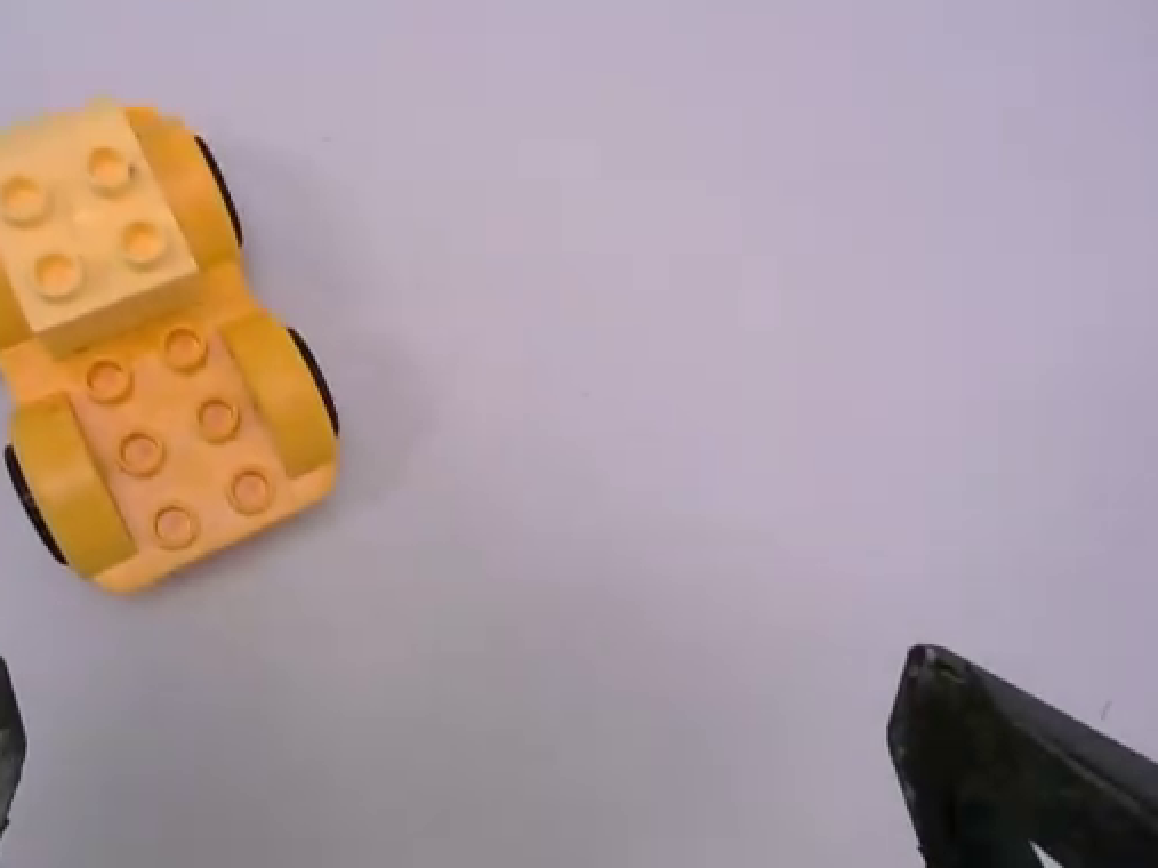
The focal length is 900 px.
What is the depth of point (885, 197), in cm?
25.9
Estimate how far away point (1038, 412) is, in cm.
25.2
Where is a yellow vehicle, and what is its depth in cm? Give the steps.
Pixel: (142, 352)
Endpoints: (19, 127), (225, 547)
Size in pixels = sqrt((225 - 19)^2 + (547 - 127)^2) = 468 px
True size ≈ 8.9 cm
Distance from the camera = focal length * true size / size in pixels = 900 * 8.9 / 468 = 17.1 cm
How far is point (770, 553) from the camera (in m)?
0.223
